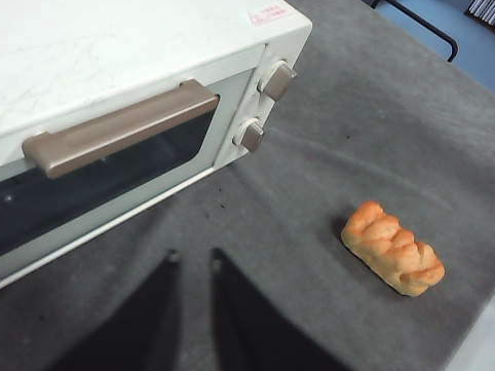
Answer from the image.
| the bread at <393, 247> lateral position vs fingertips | 20.2 cm right. |
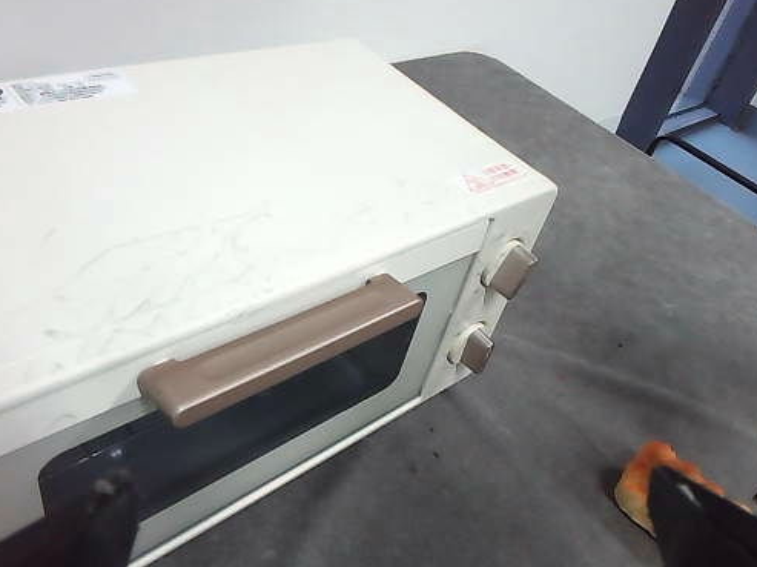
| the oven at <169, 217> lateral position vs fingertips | 10.5 cm left. |
